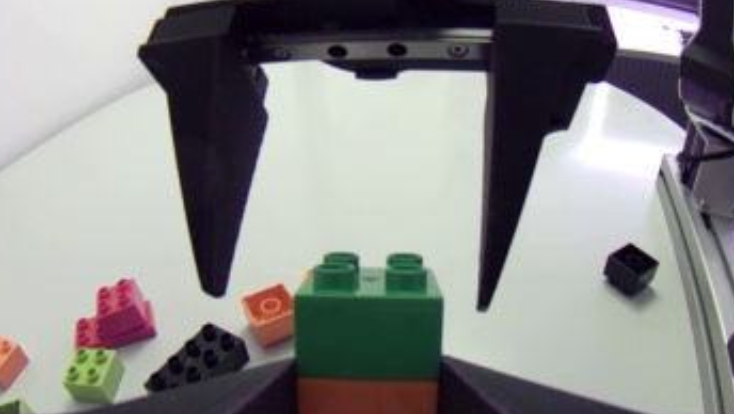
Query: what depth is the spot at column 65, row 223 at
Use centimeters. Reply in plain English.
Result: Close to 45.0 cm.
Query: Distance between the spot at column 508, row 184 and the green brick seen at column 370, row 310 please
Use centimeters. Reply in plain English.
Result: Just about 5.0 cm.
Query: Which object lies further away from the lens, the spot at column 246, row 359 or the green brick seen at column 370, row 310? Reply in plain English.
Result: The spot at column 246, row 359, by depth.
Query: Find the depth of the spot at column 246, row 280. Use centimeters. Reply in plain English.
Result: Somewhere near 36.3 cm.
Query: Guess how far the spot at column 114, row 129 is from the lens. Use centimeters. Reply in plain English.
Result: About 67.4 cm from the camera.
Query: For the spot at column 508, row 184 and the spot at column 314, row 141, whose distance to the camera is larger? Reply in plain English.
Result: My answer is the spot at column 314, row 141.
Query: I'd like the distance from the camera to the spot at column 103, row 395. Use centimeters. Reply in plain English.
Result: Somewhere near 25.4 cm.
